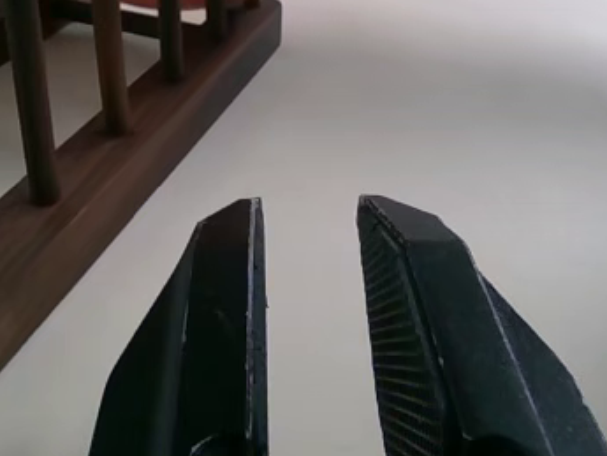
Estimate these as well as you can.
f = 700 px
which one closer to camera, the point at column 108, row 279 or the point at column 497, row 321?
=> The point at column 497, row 321.
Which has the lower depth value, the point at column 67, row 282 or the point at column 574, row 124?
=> The point at column 67, row 282.
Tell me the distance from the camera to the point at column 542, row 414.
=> 6.5cm.
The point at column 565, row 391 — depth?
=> 6.8cm.
